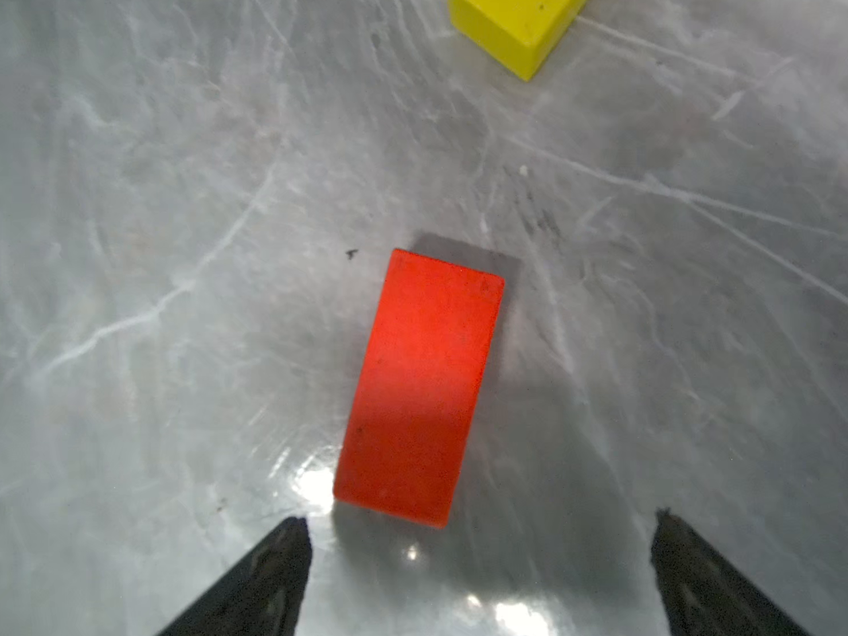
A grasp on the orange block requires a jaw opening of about 1.1 inches.
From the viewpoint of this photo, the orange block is 3.7 inches away.
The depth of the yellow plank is 3.8 inches.
